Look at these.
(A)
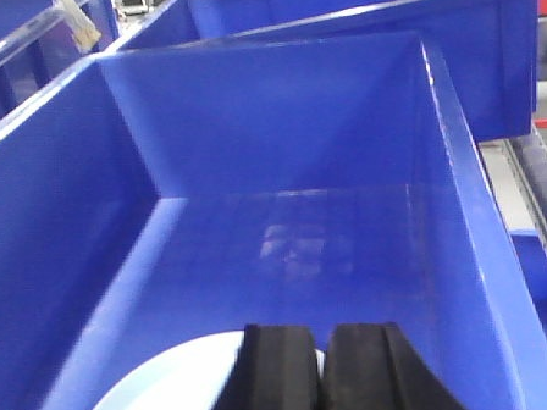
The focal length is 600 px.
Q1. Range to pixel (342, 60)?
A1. 597 millimetres

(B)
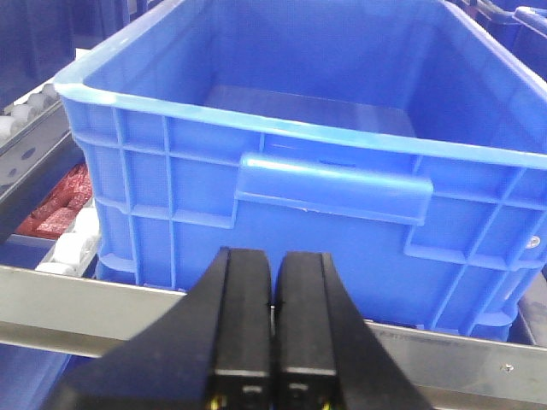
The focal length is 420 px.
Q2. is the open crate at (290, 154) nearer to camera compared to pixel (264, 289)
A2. no

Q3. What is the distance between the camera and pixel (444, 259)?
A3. 268 millimetres

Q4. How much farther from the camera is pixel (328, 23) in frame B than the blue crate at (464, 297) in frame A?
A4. 273 millimetres

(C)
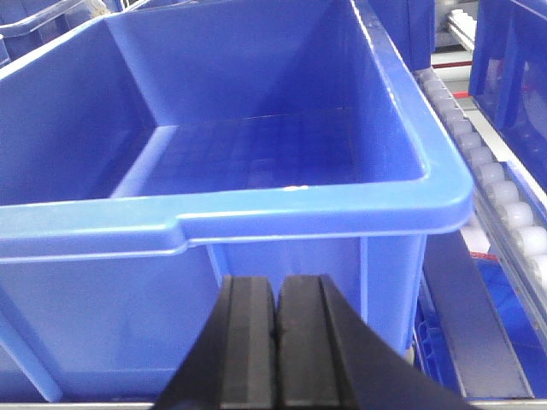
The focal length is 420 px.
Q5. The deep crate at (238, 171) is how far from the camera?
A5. 514 millimetres

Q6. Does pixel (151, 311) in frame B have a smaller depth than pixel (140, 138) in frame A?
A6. yes

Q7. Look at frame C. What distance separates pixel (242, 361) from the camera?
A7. 76 millimetres

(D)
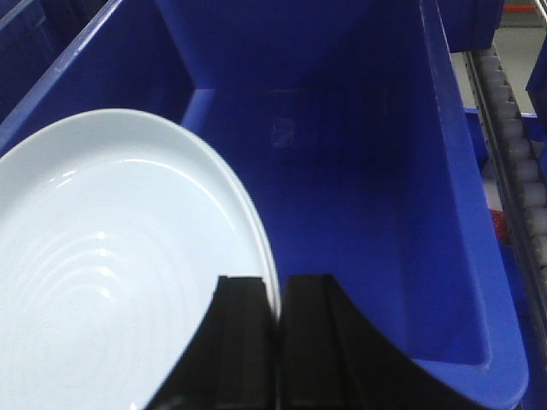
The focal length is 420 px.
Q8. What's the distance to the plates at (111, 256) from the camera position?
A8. 159 millimetres

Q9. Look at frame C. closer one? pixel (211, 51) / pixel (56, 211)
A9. pixel (56, 211)

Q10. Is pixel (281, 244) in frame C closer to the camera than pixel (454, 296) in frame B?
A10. yes

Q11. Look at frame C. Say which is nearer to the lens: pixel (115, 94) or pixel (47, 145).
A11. pixel (47, 145)

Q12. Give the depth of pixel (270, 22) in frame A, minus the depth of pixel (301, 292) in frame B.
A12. 825 millimetres

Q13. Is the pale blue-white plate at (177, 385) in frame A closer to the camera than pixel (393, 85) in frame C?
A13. no

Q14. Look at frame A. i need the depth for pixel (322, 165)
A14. 652 millimetres

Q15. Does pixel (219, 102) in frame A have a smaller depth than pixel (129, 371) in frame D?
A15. no

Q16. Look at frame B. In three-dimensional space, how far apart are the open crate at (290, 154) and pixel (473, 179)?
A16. 103 millimetres

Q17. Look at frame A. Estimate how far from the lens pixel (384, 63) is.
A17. 592 millimetres

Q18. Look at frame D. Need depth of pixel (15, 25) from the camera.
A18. 495 millimetres

